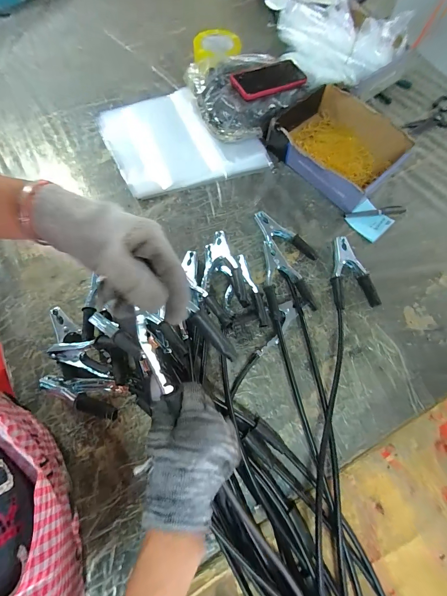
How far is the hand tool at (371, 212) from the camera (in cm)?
57.3
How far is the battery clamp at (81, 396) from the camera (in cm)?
40.7
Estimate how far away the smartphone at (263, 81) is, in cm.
59.9
